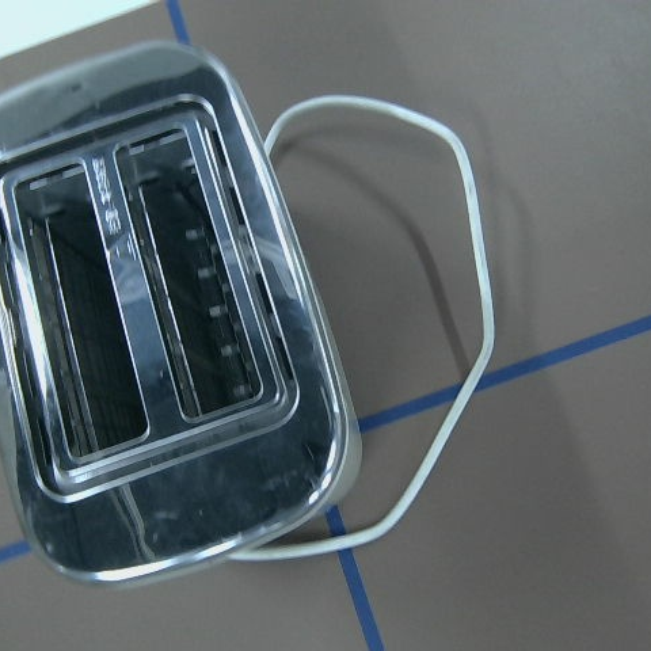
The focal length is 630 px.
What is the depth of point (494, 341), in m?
0.47
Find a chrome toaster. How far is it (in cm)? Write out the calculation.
Position in the image: (143, 312)
Endpoints: (75, 64), (213, 560)
Size in the image = sqrt((213 - 75)^2 + (560 - 64)^2) = 515 px
Real size: about 25.8 cm
Distance = focal length * real size / size in the image = 630 * 25.8 / 515 = 31.6 cm
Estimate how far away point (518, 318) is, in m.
0.47
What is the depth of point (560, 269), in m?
0.47
